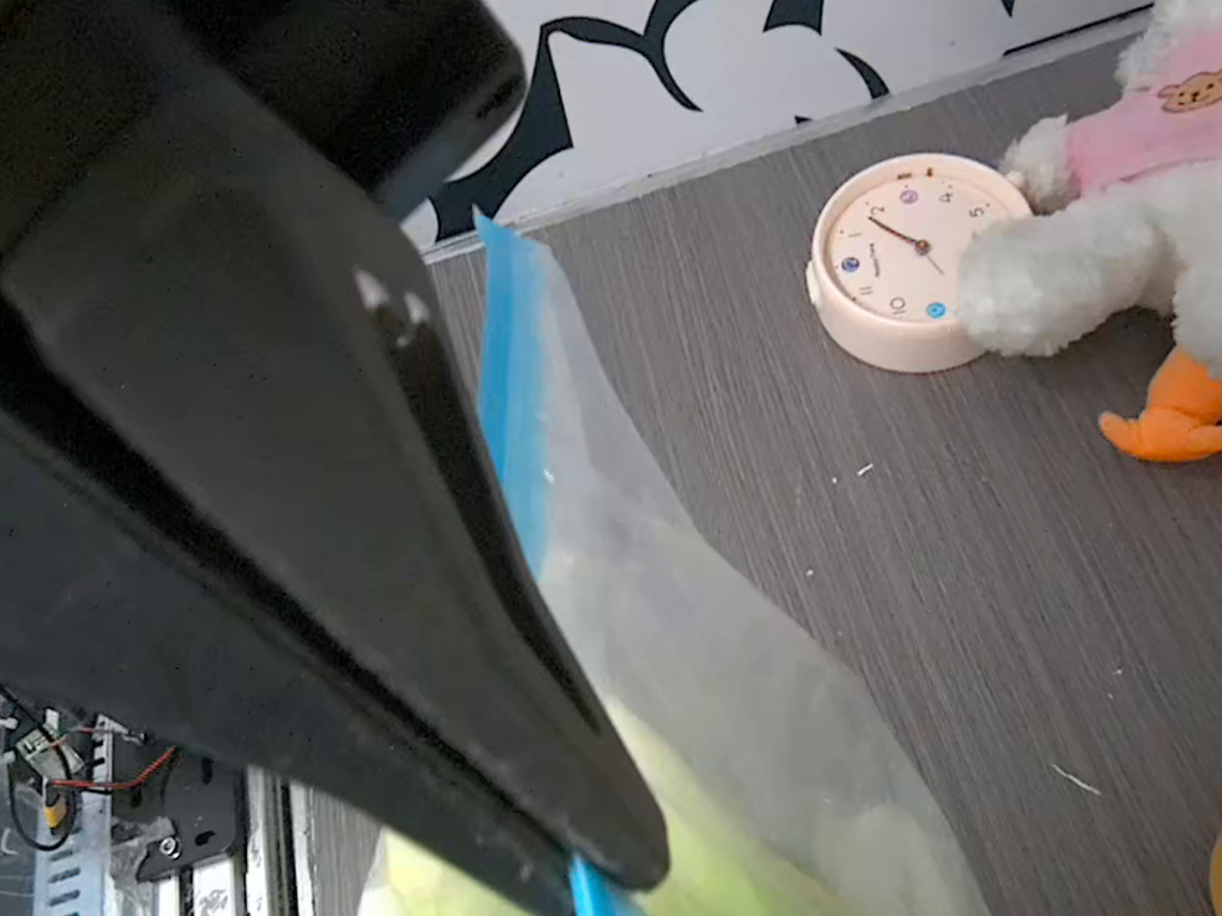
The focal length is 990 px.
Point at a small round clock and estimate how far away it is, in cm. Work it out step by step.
Position in the image: (902, 216)
Endpoints: (871, 363), (945, 155)
Span in the image = sqrt((945 - 871)**2 + (363 - 155)**2) = 221 px
Actual span ~ 13.3 cm
Distance = focal length * actual span / span in the image = 990 * 13.3 / 221 = 59.6 cm
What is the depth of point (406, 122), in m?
0.117
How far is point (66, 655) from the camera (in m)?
0.082
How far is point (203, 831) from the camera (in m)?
0.512
